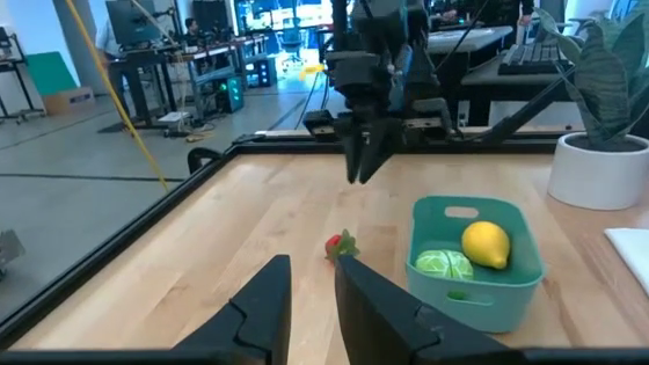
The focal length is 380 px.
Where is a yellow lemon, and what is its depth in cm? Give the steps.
Location: (485, 241)
Edge pixels: (481, 265), (490, 223)
Size in pixels = √((490 - 481)² + (265 - 223)²) = 43 px
Physical size ≈ 4.4 cm
Distance from the camera = focal length · physical size / size in pixels = 380 · 4.4 / 43 = 38.9 cm
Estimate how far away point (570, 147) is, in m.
0.471
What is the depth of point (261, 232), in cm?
51.5
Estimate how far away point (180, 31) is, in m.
4.260
